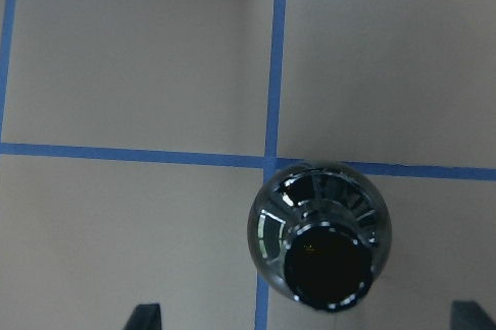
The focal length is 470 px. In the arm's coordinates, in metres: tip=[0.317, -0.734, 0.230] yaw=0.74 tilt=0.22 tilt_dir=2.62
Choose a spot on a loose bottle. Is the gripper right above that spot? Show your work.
Loose bottle: at (326, 238)
Spot straight below the gripper: (301, 243)
Offset right in the image: about 0.007 m
Offset up in the image: about 0.028 m
Image right, in the arm's axes = (cos(yaw), sin(yaw)) = (cos(0.74), sin(0.74)) = (0.738, 0.674)
Image up, in the arm's axes = (-sin(yaw), cos(yaw)) = (-0.674, 0.738)
Move = offset right * image right + offset up * image up = 0.007 * (0.738, 0.674) + 0.028 * (-0.674, 0.738) = (-0.014, 0.025) m
New position = tip + move = (0.317, -0.734) + (-0.014, 0.025) = (0.303, -0.709) m
Distance to move = sqrt((-0.014)^2 + 0.025^2) = 0.029 m
Lined up (within 0.02 m)? 0.029 >= 0.02, so no
